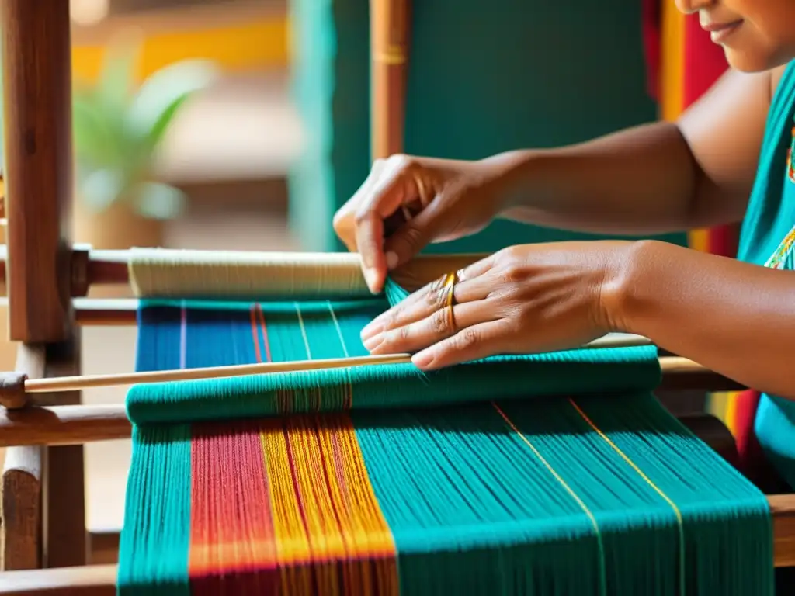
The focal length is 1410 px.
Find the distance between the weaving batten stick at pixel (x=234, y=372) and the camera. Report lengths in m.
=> 0.944
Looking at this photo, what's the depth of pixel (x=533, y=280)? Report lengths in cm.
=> 93.0
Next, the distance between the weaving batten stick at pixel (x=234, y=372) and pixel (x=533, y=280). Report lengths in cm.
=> 21.0
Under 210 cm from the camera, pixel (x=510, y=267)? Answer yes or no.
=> Yes.
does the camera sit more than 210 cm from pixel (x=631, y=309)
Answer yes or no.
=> No.
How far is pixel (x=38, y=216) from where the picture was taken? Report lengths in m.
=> 1.074
